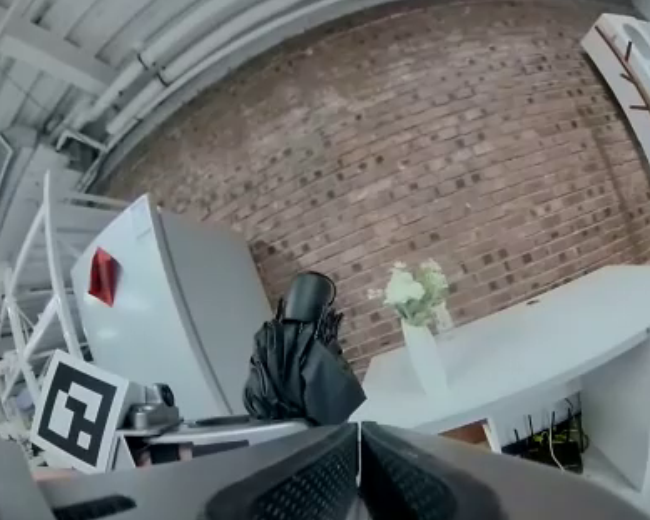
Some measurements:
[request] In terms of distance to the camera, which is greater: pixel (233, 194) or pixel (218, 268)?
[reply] pixel (233, 194)
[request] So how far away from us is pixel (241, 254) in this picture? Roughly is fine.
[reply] 106 centimeters
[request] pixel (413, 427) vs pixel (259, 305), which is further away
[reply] pixel (259, 305)
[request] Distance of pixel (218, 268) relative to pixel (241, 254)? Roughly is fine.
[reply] 20 centimeters
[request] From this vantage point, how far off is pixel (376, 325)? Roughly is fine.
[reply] 105 centimeters
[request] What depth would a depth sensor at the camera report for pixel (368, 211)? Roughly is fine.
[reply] 108 centimeters
